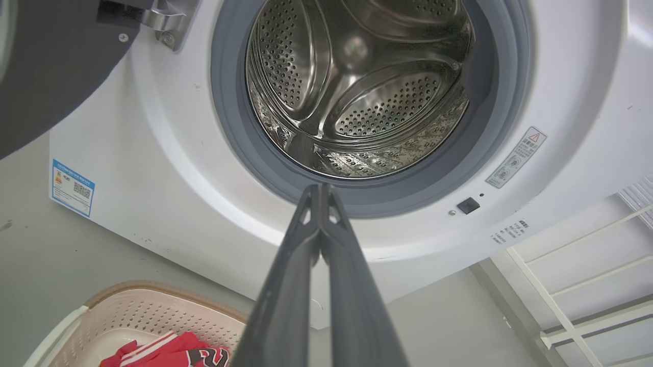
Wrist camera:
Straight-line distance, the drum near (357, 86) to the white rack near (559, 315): 213.5 centimeters.
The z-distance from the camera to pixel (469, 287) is 128.7 centimeters.
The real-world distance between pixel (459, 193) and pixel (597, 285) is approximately 205.2 centimeters.
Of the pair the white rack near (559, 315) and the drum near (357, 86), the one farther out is the white rack.
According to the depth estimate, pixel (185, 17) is 24.5 centimeters from the camera.
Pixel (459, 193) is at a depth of 34.0 centimeters.
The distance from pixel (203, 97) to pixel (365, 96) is 44.5 centimeters.
